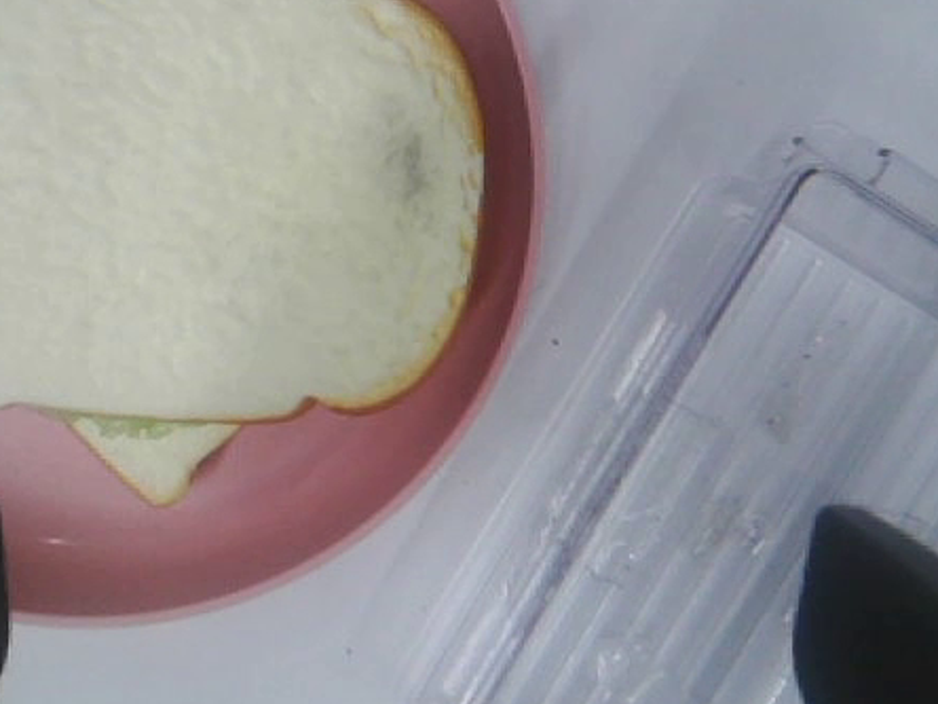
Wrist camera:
hand lateral shift for the plate at [294, 489]	Left by 2.8 cm.
the plate at [294, 489] forward offset from the gripper tips along the gripper's axis	14.0 cm.
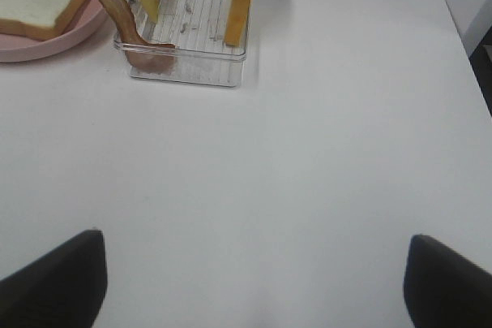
hand lateral shift for the plate at [17, 49]	Left by 23.6 cm.
the plate at [17, 49] forward offset from the gripper tips along the gripper's axis	32.4 cm.
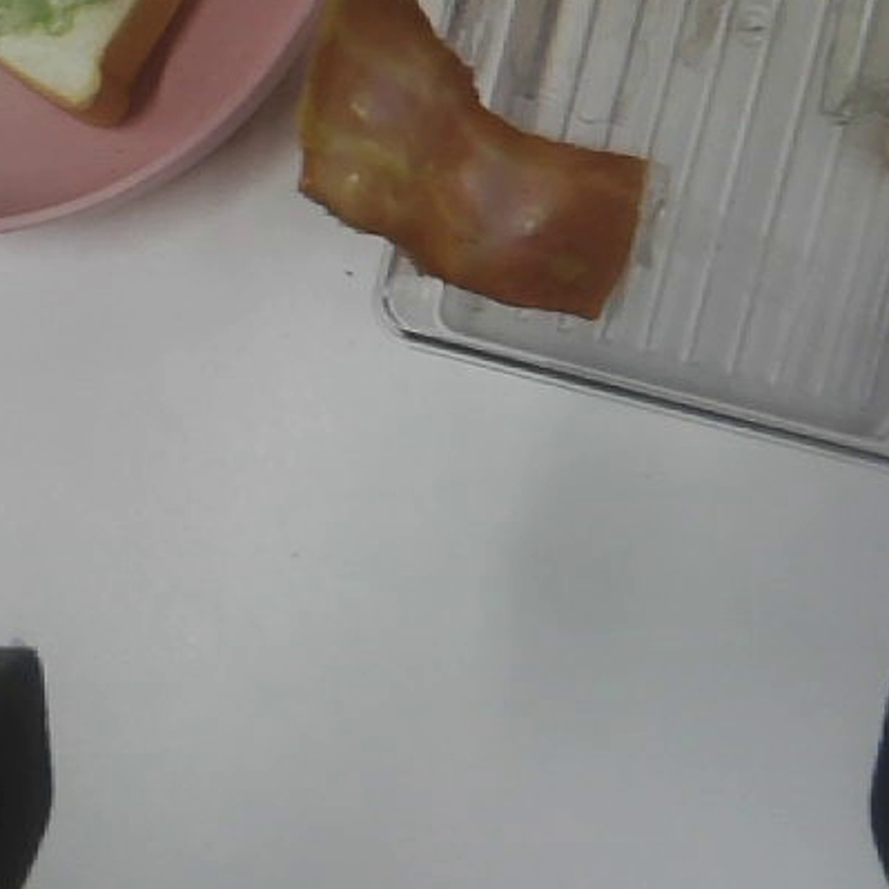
hand lateral shift for the bacon strip at [504, 212]	Right by 1.2 cm.
the bacon strip at [504, 212] forward offset from the gripper tips along the gripper's axis	17.5 cm.
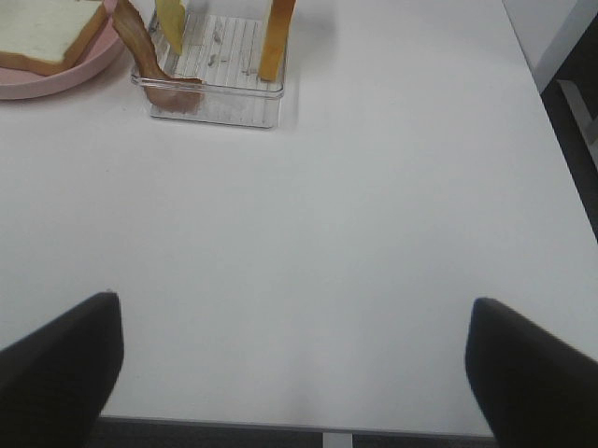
hand lateral shift for the plate at [20, 84]	Left by 23.6 cm.
the plate at [20, 84] forward offset from the gripper tips along the gripper's axis	32.5 cm.
